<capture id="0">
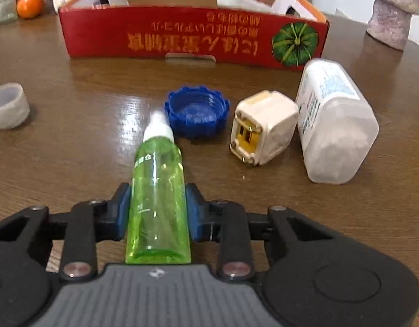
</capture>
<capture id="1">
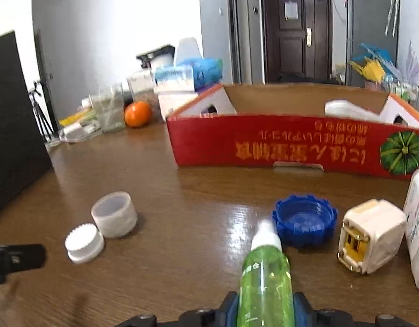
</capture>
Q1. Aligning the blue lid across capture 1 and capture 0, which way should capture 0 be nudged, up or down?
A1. down

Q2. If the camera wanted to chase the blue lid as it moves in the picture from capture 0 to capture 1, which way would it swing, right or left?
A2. right

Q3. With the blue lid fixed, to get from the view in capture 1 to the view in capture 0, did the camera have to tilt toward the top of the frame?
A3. no

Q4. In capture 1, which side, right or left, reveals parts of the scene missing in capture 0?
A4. left

